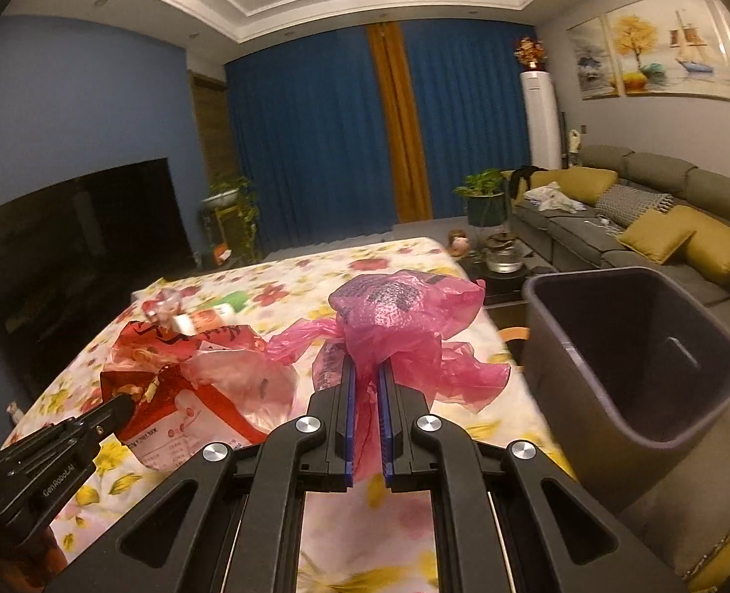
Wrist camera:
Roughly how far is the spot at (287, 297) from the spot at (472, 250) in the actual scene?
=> 966 millimeters
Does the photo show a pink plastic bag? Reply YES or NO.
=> YES
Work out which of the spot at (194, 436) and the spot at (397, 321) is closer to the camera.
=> That would be the spot at (397, 321).
